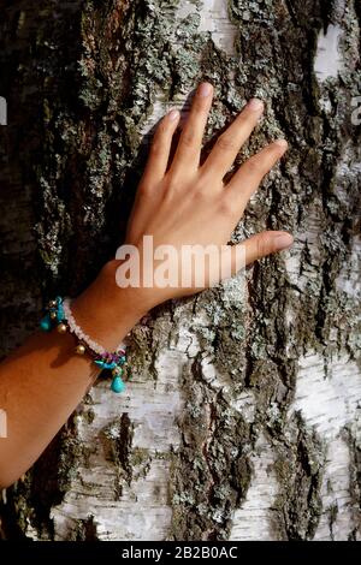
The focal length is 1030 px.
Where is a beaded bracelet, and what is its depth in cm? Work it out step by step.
Location: (83, 340)
Edges: (48, 305), (124, 385)
Size in pixels = √((124 − 48)² + (385 − 305)²) = 110 px
Physical size ≈ 8.3 cm
Depth = focal length × physical size ÷ size in pixels = 1030 × 8.3 ÷ 110 = 77.7 cm
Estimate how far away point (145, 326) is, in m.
0.79
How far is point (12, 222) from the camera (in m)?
0.84
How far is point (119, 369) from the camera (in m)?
0.78
